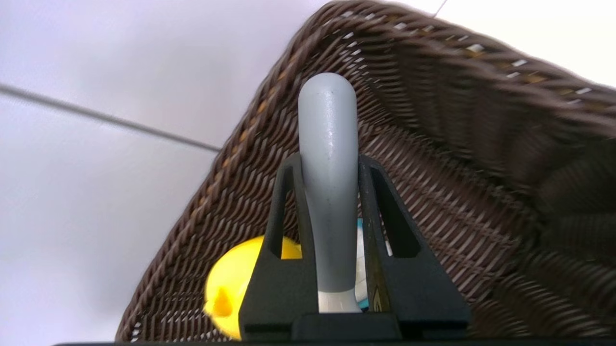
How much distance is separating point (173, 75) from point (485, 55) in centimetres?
13.7

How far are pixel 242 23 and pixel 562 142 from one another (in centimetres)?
15.0

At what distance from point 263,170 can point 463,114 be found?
0.397 ft

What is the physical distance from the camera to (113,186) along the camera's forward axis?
0.553ft

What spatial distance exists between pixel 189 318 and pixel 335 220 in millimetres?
176

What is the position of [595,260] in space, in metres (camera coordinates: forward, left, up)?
(0.133, -0.125, -0.037)

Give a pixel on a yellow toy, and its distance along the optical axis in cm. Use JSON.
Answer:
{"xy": [231, 284], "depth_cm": 14.0}

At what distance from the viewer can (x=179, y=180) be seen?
19.0 centimetres

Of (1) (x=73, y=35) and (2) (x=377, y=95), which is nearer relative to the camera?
(1) (x=73, y=35)

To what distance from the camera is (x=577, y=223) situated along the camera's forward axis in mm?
147

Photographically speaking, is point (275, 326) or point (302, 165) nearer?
point (275, 326)

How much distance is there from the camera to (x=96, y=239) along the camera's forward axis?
0.601ft

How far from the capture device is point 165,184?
0.186 meters

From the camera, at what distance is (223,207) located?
20.5 cm

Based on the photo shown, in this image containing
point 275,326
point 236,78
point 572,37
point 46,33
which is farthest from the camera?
point 572,37

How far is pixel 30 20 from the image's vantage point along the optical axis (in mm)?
111

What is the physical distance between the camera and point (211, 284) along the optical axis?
0.145m

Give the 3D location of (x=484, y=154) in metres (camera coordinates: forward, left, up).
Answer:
(0.175, -0.101, 0.011)
